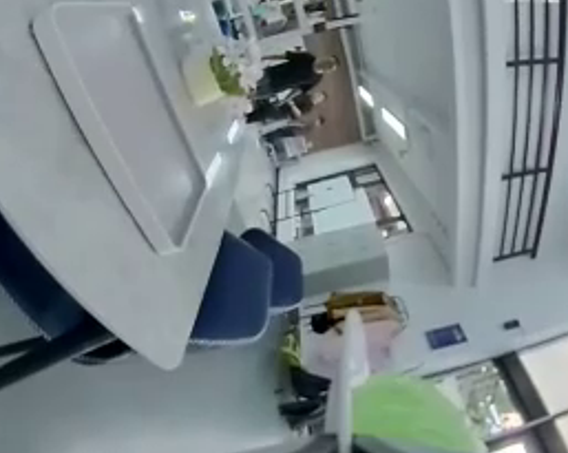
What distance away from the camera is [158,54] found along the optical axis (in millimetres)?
739

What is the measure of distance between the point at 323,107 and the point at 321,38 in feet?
4.647

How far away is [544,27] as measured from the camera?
8.720 ft

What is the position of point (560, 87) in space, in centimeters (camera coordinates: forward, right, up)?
(294.4, 302.2, 169.9)

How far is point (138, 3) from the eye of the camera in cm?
67.6

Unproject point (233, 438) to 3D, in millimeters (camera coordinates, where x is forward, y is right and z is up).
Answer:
(2360, -451, -1687)

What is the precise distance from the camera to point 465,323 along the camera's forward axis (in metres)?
3.840

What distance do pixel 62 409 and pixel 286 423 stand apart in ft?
9.188

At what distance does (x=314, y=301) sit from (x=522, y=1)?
4448 millimetres

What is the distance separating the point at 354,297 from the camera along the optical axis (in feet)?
12.928

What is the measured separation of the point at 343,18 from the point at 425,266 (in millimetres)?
3583

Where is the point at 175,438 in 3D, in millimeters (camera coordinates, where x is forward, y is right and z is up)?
(1786, -705, -1281)

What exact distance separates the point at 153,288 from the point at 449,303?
4.497m

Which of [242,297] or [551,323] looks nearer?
[242,297]

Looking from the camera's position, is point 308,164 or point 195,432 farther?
point 308,164

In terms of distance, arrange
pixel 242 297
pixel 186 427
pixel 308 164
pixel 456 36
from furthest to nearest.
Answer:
pixel 308 164 → pixel 456 36 → pixel 186 427 → pixel 242 297

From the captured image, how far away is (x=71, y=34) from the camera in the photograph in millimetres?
421

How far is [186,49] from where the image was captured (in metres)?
0.948

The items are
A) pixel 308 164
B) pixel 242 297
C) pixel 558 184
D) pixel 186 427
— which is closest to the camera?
pixel 242 297

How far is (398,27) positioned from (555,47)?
206.5cm

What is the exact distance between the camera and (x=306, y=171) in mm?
7314

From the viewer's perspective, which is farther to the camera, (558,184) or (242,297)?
(558,184)

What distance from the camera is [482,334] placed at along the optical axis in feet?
11.950
